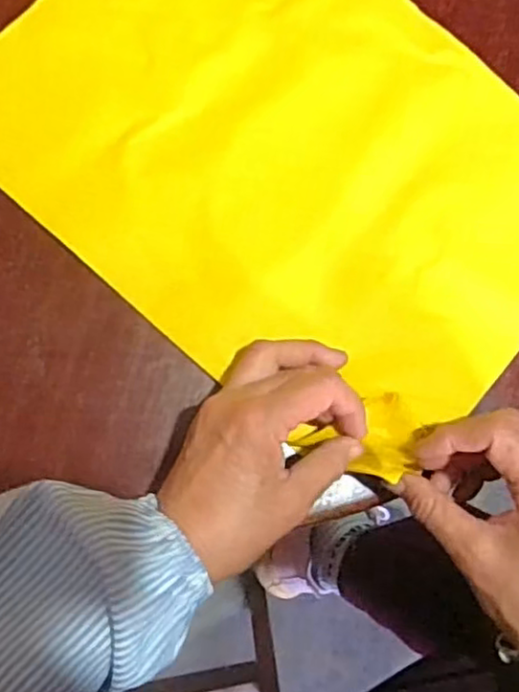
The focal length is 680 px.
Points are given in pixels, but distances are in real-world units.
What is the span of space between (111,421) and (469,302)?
229 millimetres

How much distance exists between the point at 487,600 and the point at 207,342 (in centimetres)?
20.8

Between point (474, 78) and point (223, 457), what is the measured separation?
11.68 inches

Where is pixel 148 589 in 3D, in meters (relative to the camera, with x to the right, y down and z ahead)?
(-0.049, 0.108, 0.295)

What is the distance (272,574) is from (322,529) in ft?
0.315

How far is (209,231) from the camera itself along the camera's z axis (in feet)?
1.355

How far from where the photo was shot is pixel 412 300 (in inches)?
16.46

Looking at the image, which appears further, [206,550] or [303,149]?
[303,149]

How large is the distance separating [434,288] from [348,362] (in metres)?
0.074

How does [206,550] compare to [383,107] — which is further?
[383,107]

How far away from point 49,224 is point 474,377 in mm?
267

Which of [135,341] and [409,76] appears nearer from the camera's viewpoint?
[135,341]

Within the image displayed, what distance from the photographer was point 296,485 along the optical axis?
0.342 metres

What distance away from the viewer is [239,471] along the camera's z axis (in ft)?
1.059

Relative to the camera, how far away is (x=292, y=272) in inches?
16.35

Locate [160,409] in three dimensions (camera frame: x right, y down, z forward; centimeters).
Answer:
(-5.7, 3.8, 39.3)

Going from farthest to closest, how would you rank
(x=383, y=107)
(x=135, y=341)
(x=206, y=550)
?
1. (x=383, y=107)
2. (x=135, y=341)
3. (x=206, y=550)

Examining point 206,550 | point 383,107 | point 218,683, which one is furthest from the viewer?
point 218,683

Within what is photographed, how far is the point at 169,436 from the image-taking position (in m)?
0.392

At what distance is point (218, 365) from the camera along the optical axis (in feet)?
1.307

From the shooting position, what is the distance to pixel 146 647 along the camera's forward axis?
291mm

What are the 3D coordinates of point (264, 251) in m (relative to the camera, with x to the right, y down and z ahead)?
(0.003, -0.056, 0.415)

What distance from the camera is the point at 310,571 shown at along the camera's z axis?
0.730 m
